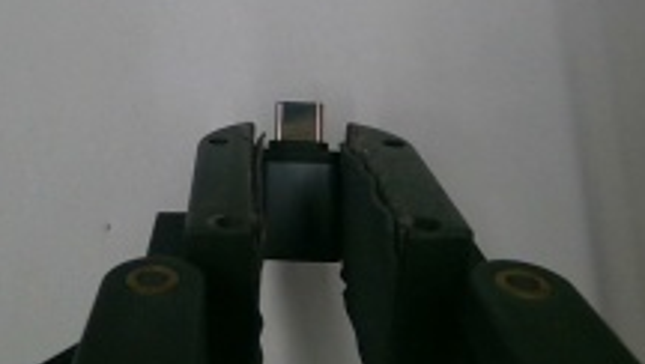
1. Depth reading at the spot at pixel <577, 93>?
Estimated at 0.133 meters.
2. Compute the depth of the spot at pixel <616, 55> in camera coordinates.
Maybe 0.134 meters.
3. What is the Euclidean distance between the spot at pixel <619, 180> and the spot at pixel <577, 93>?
That's roughly 0.018 meters.
